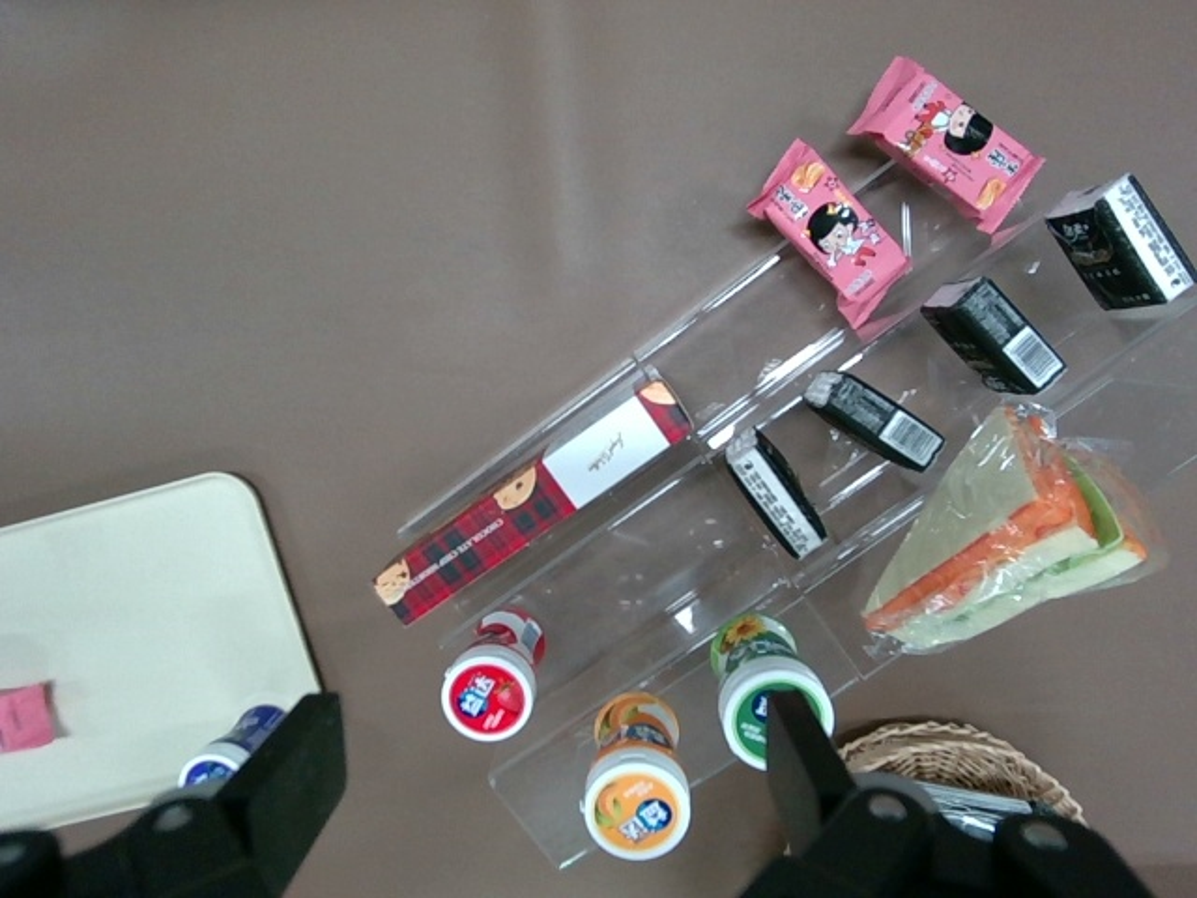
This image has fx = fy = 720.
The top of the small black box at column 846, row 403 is 14.4 centimeters above the tabletop.
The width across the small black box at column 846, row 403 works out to 3.0 centimeters.
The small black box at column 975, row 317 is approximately 4.1 centimeters in width.
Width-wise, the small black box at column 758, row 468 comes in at 3.4 centimeters.
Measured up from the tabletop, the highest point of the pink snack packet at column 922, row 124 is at 6.8 centimeters.
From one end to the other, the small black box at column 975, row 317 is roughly 8.0 centimeters.
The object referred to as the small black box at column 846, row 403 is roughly 8.5 centimeters long.
